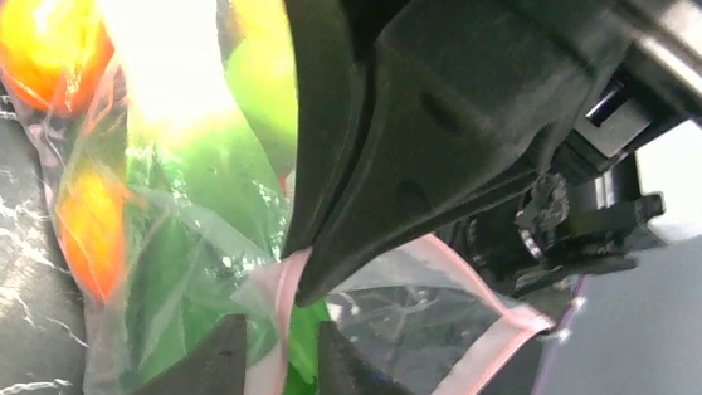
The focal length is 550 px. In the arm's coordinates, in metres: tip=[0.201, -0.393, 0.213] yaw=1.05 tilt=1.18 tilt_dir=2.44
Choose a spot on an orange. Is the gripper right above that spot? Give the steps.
Orange: pixel (50, 43)
Going straight down, the gripper lands at: (261, 336)
Offset right in the picture ≈ -0.073 m
Offset up in the picture ≈ 0.166 m
Picture right, in the arm's axes = (cos(yaw), sin(yaw)) = (cos(1.05), sin(1.05)) = (0.498, 0.867)
Picture up, in the arm's axes = (-sin(yaw), cos(yaw)) = (-0.867, 0.498)
Move = offset right × picture right + offset up × picture up = -0.073 × (0.498, 0.867) + 0.166 × (-0.867, 0.498) = (-0.180, 0.019) m
Goal = tip + move = (0.201, -0.393) + (-0.180, 0.019) = (0.021, -0.374) m
Length of the move = √((-0.180)² + 0.019²) = 0.181 m
Lined up (within 0.02 m)? 0.181 ≥ 0.02, so no
